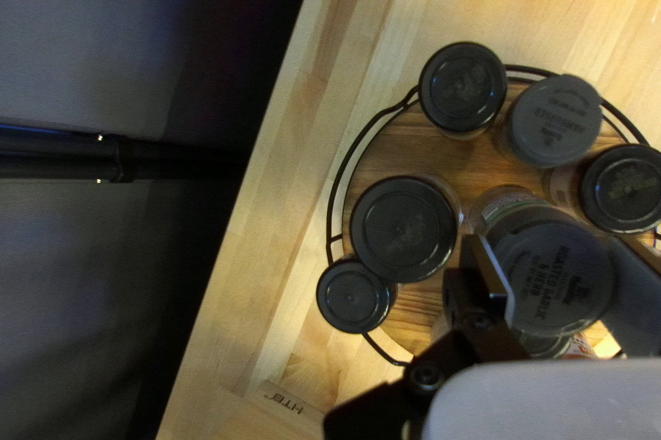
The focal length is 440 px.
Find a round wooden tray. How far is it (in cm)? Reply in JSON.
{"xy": [409, 150], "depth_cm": 33.8}
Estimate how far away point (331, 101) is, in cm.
37.3
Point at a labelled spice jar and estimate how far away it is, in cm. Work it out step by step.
Location: (462, 79)
Endpoints: (431, 56), (494, 118)
Span in the image = √((494 - 431)² + (118 - 56)²) = 88 px
Real span ≈ 4.5 cm
Depth = focal length × real span / span in the image = 440 × 4.5 / 88 = 22.5 cm
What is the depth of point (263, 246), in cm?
40.5
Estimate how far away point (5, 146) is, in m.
0.36
